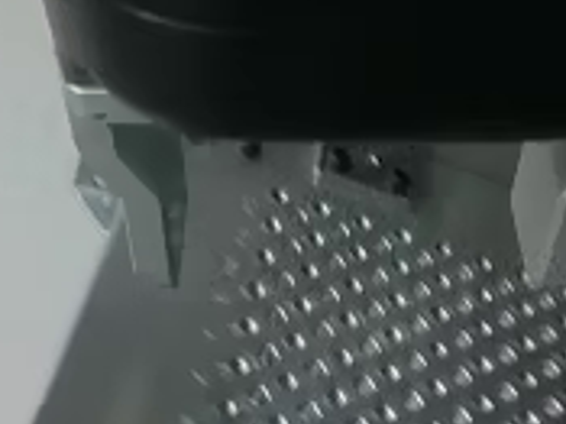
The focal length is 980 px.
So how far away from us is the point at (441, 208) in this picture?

18.6 in

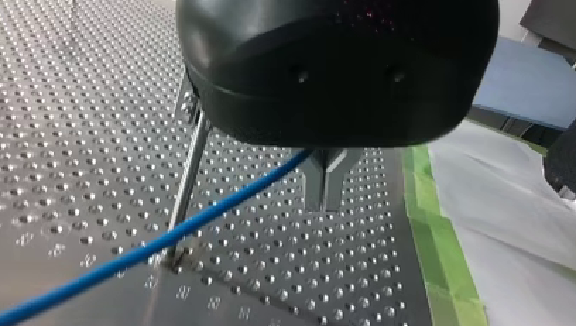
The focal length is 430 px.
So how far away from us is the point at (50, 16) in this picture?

22.3 in

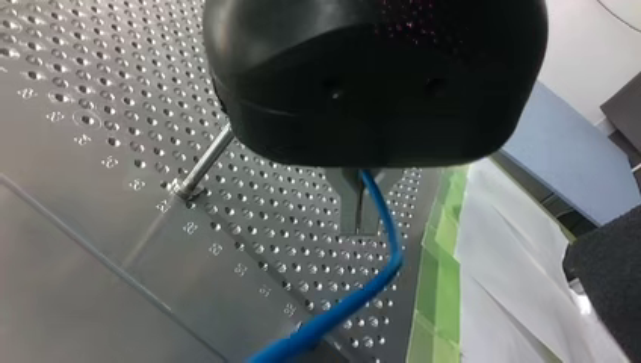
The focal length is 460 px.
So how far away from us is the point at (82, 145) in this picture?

10.5 in

